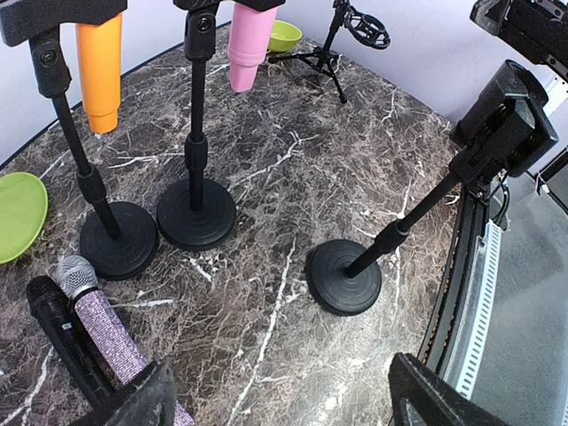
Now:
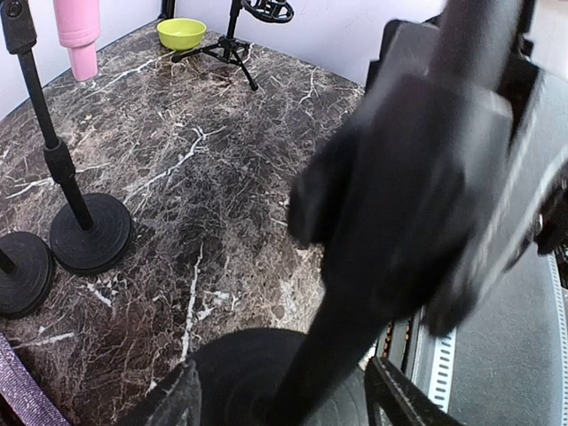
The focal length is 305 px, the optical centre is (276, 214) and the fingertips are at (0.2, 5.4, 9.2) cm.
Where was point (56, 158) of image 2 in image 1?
[199, 150]
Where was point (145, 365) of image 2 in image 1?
[235, 334]
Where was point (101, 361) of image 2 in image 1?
[196, 327]
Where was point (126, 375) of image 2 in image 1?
[217, 342]
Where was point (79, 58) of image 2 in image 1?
[243, 74]
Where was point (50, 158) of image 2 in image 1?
[193, 150]
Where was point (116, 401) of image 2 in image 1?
[205, 363]
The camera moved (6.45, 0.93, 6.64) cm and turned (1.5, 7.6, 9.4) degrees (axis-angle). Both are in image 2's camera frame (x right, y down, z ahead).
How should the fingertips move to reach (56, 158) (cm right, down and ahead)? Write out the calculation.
Match in image 1: (199, 150)
Lens distortion: too large to triangulate
Estimated depth ~ 20.8 cm
Right of the camera ~ -18.6 cm
Down from the camera ~ -4.7 cm
Offset = (right, down, depth) - fingertips = (-18.6, -4.7, 20.8) - (0.2, 5.4, 9.2) = (-18.8, -10.1, 11.6) cm
Between the fingers? no
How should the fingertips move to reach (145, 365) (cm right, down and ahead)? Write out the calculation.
Match in image 1: (235, 334)
Lens distortion: too large to triangulate
Estimated depth ~ 26.2 cm
Right of the camera ~ -13.3 cm
Down from the camera ~ 15.2 cm
Offset = (right, down, depth) - fingertips = (-13.3, 15.2, 26.2) - (0.2, 5.4, 9.2) = (-13.5, 9.8, 17.0) cm
Between the fingers? no
